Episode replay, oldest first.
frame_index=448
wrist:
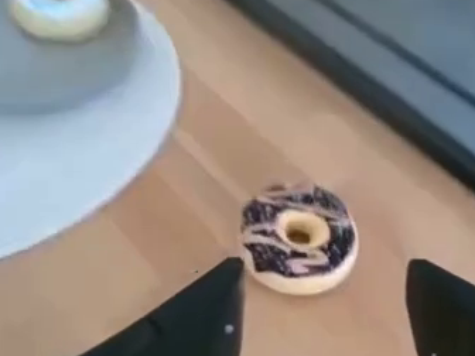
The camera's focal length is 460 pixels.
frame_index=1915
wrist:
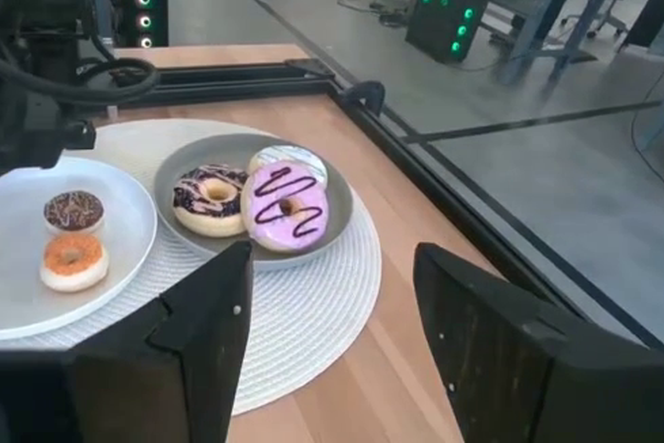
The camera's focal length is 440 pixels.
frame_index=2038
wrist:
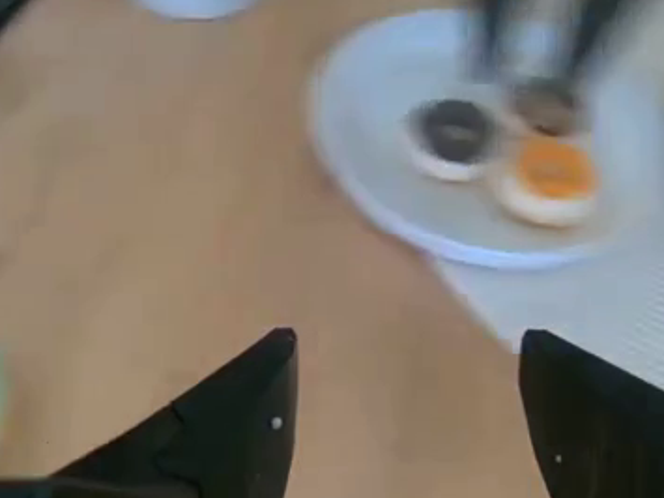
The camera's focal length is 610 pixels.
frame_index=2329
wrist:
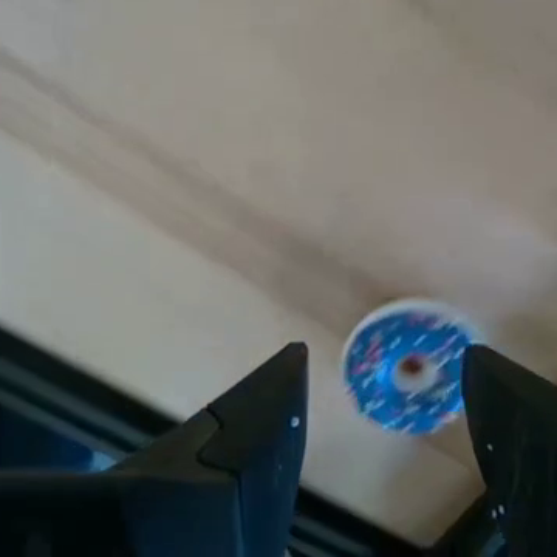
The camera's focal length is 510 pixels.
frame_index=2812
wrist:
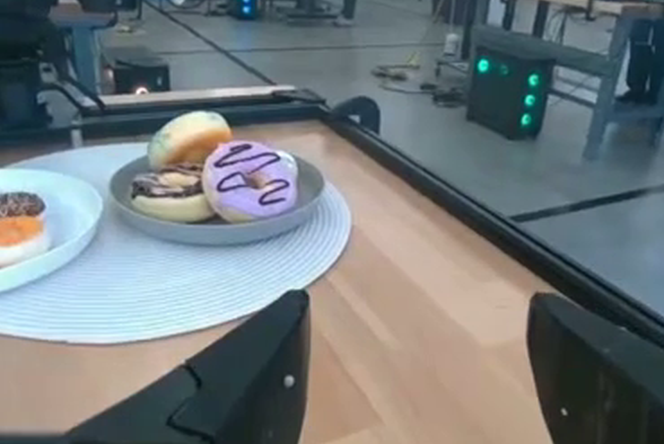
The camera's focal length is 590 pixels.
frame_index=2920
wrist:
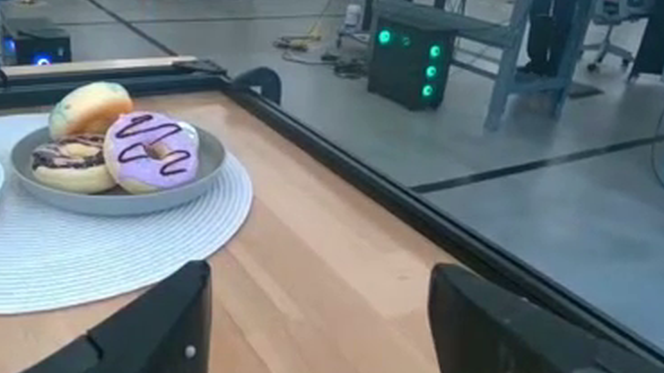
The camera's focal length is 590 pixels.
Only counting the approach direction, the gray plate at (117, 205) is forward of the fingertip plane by 35 centimetres.
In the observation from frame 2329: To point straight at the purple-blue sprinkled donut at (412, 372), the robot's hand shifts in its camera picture down.
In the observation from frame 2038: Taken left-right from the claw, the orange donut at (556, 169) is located 9 centimetres right.
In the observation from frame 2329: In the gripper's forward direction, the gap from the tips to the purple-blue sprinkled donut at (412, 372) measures 8 centimetres.
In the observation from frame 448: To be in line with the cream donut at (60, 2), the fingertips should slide 21 centimetres left.
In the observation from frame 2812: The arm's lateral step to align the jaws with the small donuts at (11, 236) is 27 centimetres left.
